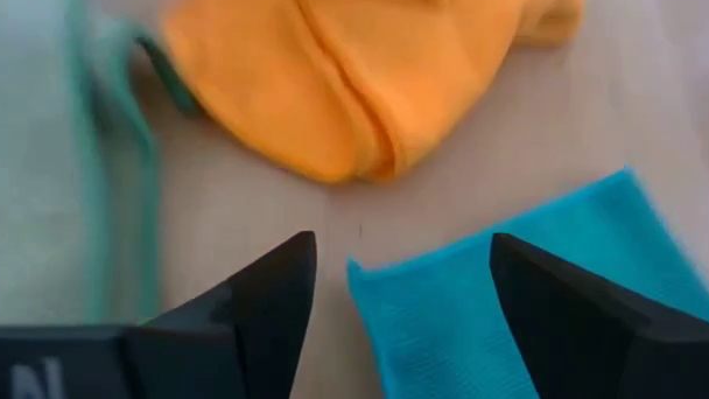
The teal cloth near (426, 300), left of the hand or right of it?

Right

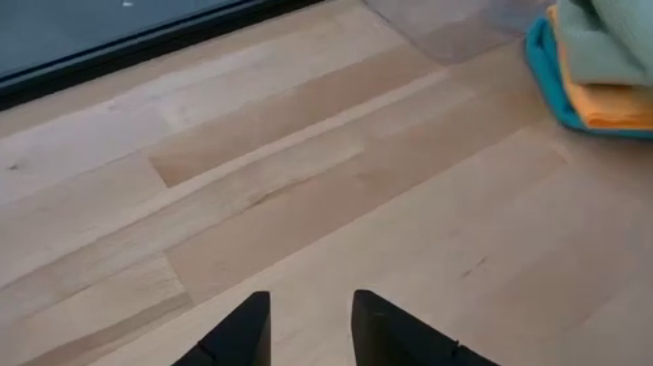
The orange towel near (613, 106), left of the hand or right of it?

Right

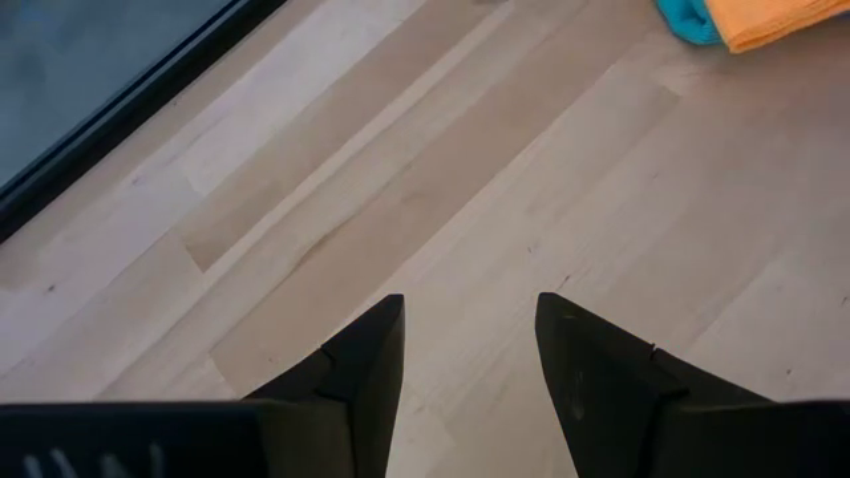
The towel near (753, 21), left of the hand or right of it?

Right

